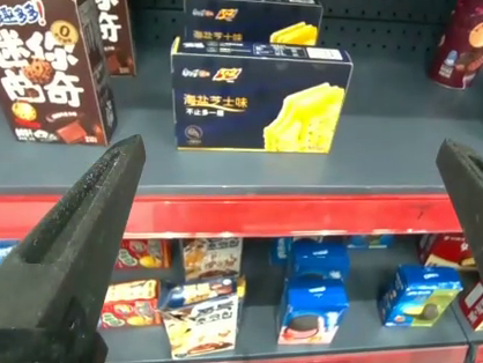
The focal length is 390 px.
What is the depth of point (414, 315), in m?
0.69
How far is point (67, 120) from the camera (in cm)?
35.9
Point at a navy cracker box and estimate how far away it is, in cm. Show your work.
Location: (259, 91)
Edge pixels: (172, 93), (342, 102)
Size in the image = sqrt((342 - 172)**2 + (102 - 93)**2) = 170 px
Actual size ~ 15.9 cm
Depth = focal length * actual size / size in the image = 390 * 15.9 / 170 = 36.5 cm
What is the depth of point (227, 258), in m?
0.69
